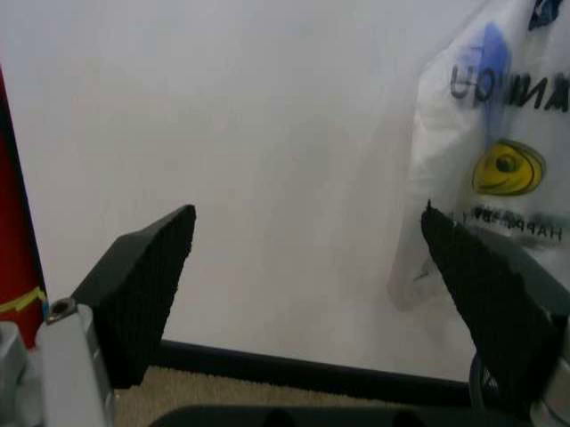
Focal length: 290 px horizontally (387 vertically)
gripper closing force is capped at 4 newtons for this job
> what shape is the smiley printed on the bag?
round
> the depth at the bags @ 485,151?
Roughly 40.9 cm.
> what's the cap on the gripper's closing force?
4 newtons
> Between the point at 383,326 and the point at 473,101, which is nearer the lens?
The point at 473,101.
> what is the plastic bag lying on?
the white surface
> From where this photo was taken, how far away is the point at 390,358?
Roughly 53.2 cm.
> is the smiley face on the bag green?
no, it's yellow
